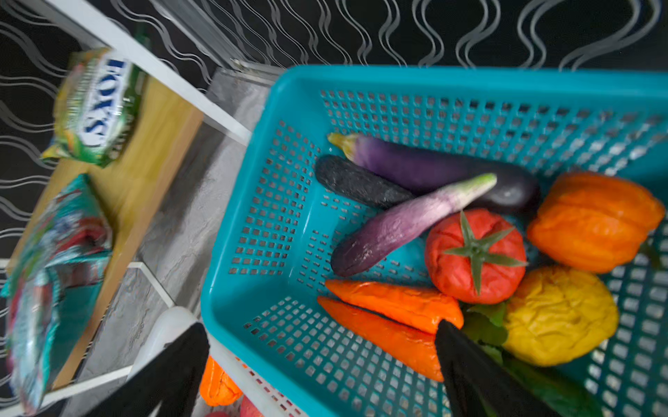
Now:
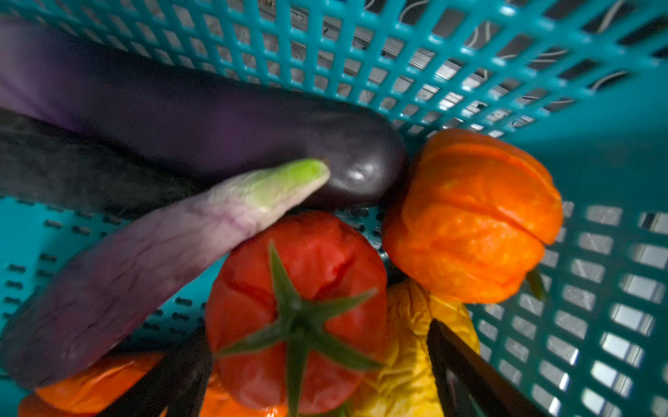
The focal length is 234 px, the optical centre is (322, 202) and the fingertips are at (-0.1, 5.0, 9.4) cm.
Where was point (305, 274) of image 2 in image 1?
[476, 227]
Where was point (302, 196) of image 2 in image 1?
[482, 190]
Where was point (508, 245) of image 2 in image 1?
[607, 224]
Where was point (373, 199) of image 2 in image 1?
[516, 206]
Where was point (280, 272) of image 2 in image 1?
[465, 224]
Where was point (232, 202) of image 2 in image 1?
[449, 191]
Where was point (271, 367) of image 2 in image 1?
[464, 266]
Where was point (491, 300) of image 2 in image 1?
[604, 258]
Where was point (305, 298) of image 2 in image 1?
[477, 238]
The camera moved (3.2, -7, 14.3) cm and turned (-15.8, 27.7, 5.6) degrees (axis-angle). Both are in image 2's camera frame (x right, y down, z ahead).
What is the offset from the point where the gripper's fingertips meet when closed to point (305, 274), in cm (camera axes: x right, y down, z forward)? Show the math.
Same point in image 1: (476, 227)
Lens distortion: small
Corrected for the turn = (476, 227) rotated by (15.8, -27.7, -5.6) degrees = (344, 154)
Shift in y = 154 - 274 = -120 px
Pixels from centre = 154 - 202 = -48 px
Depth = (focal length · move down - pixels from centre · move ahead) / shift = (234 · (-7) - (-48) · 14.3) / (-120) = (-1638 - (-686.4)) / (-120) = -951.6 / (-120) = 7.9 cm
Right of the camera = (x - centre x) · depth / focal length = (305 - 322) · 7.9 / 234 = -0.6 cm
Down from the camera = (y - centre y) · depth / focal length = (274 - 202) · 7.9 / 234 = 2.4 cm
Offset = (right, down, depth) - fingertips = (-0.6, 2.4, 7.9) - (-0.1, 5.0, 9.4) = (-0.5, -2.6, -1.5) cm
Is that point where the fingertips would close? no
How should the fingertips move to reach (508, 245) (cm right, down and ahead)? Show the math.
Same point in image 1: (607, 224)
Lens distortion: small
Corrected for the turn = (607, 224) rotated by (15.8, -27.7, -5.6) degrees = (422, 146)
Shift in y = 146 - 245 = -99 px
Pixels from centre = 146 - 202 = -56 px
Depth = (focal length · move down - pixels from centre · move ahead) / shift = (234 · (-7) - (-56) · 14.3) / (-99) = (-1638 - (-800.8)) / (-99) = -837.2 / (-99) = 8.5 cm
Right of the camera ≈ 6.8 cm
Down from the camera ≈ 1.4 cm
Offset = (right, down, depth) - fingertips = (6.8, 1.4, 8.5) - (-0.1, 5.0, 9.4) = (6.9, -3.6, -0.9) cm
Is that point where the fingertips would close? no
